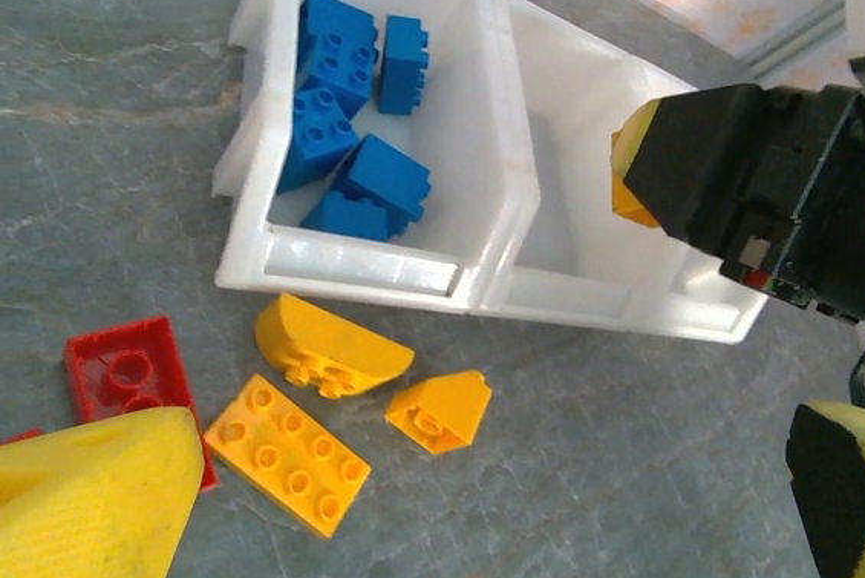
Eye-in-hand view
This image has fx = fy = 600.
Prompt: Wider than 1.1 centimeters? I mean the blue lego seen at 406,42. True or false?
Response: True

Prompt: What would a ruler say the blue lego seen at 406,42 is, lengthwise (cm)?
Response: About 5.5 centimeters

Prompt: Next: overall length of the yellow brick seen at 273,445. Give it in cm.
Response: About 6.2 centimeters

